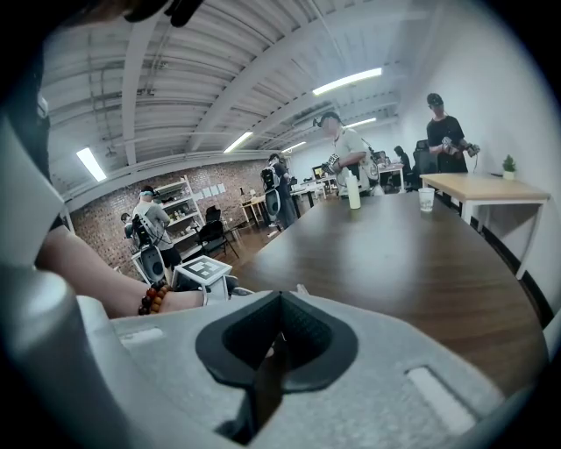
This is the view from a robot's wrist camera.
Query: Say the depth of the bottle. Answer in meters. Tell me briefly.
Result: 0.66 metres.
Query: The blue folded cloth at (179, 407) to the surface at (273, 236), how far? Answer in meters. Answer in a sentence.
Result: This image doesn't seem to have a blue folded cloth in it.
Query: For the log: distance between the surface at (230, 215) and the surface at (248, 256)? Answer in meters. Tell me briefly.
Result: Straight line: 2.85 metres.
